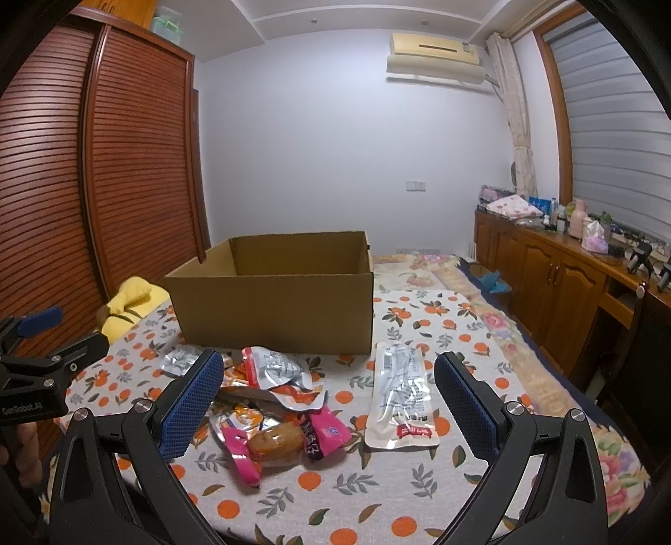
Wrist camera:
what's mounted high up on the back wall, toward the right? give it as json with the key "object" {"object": "air conditioner"}
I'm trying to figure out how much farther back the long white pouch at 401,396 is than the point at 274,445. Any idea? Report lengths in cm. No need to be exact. ~7cm
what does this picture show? a gripper's view of a bedroom, with an open cardboard box and a bunch of packaged snacks on a patterned cloth over a bed.
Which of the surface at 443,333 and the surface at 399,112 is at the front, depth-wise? the surface at 443,333
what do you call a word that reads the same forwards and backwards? it's called a palindrome, like "level".
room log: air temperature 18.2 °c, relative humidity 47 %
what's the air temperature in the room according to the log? 18.2 °c
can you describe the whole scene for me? two black gripper jaws with dark blue ridged pads reach toward a bed covered with a white cloth printed with orange fruit and leaves, where an open brown box sits behind a pile of shiny packets and a long white pouch. there's a reddish-brown louvered wardrobe on the left and a wooden counter with cabinets under a window on the right. an air conditioner hangs high on the white back wall.
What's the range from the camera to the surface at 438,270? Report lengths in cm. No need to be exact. ~134cm
